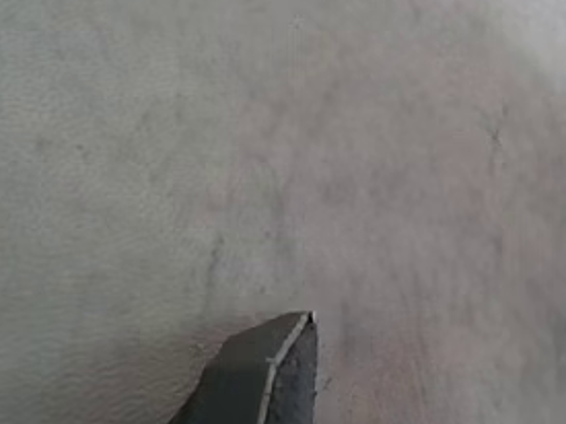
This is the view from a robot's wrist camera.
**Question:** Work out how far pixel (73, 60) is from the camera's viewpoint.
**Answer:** approx. 4.5 inches

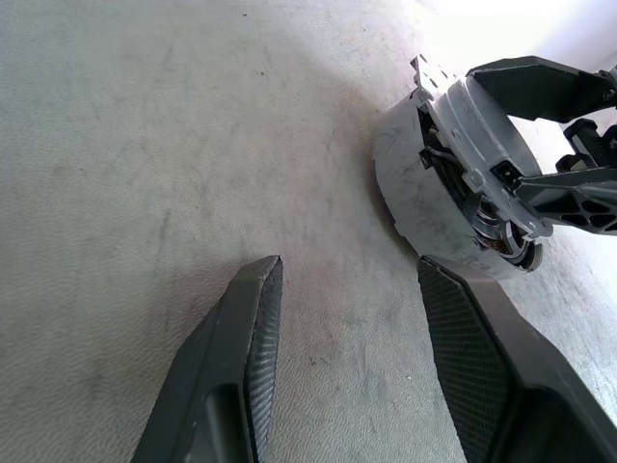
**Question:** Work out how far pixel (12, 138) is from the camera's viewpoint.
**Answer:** approx. 3.5 inches

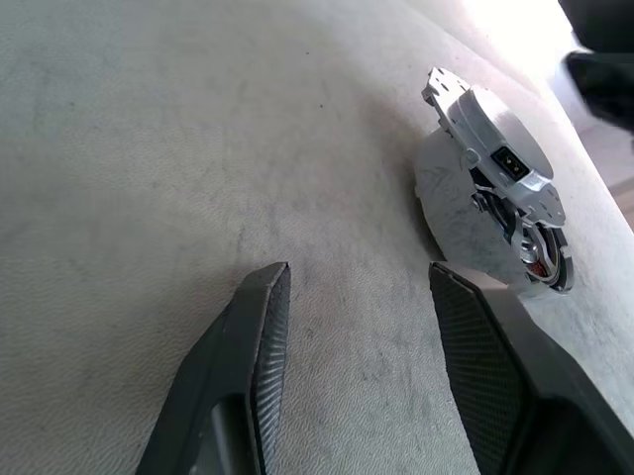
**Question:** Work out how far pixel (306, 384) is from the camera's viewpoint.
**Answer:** approx. 4.0 inches

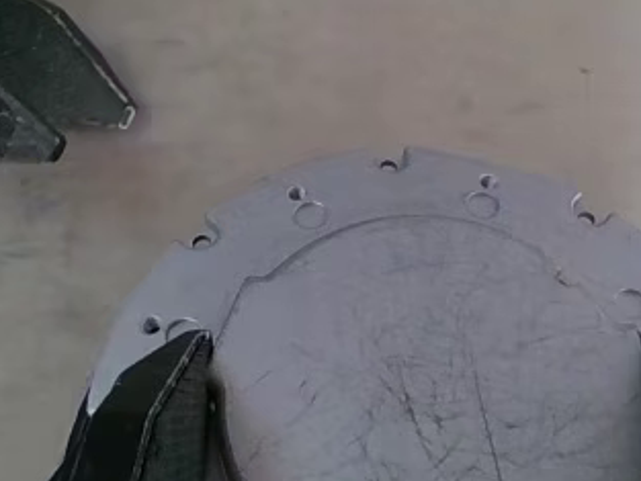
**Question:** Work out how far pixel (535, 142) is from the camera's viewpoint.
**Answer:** approx. 7.0 inches

